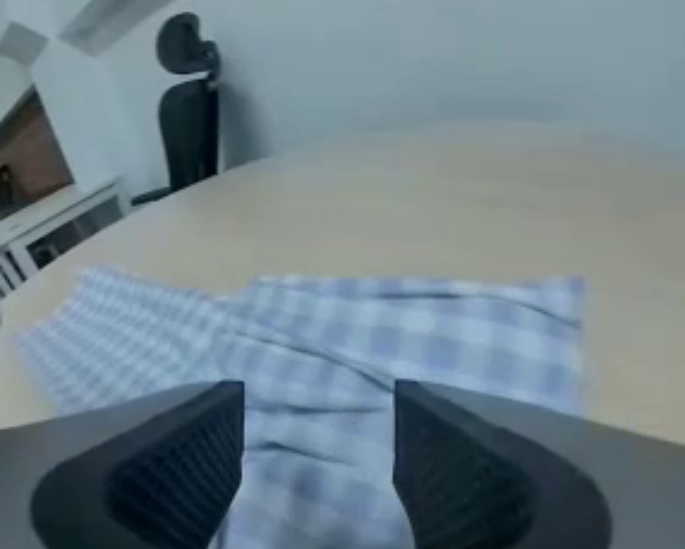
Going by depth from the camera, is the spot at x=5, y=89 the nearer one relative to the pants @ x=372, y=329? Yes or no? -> No
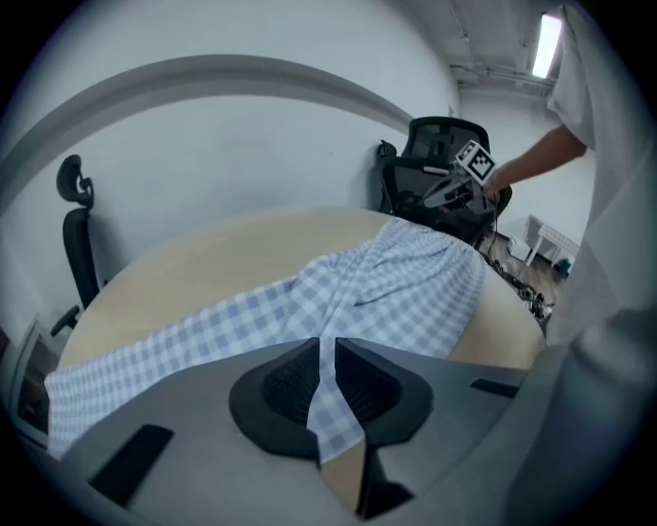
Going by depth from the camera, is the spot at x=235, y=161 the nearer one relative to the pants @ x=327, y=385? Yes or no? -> No
